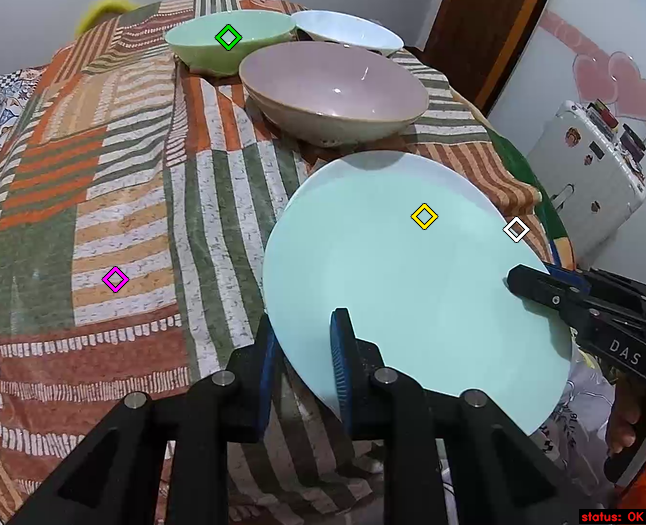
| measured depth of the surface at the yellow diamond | 6.6 inches |
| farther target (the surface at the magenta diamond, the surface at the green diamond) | the surface at the green diamond |
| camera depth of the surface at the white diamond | 9.7 inches |
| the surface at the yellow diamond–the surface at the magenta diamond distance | 8.0 inches |
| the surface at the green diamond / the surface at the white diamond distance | 15.4 inches |
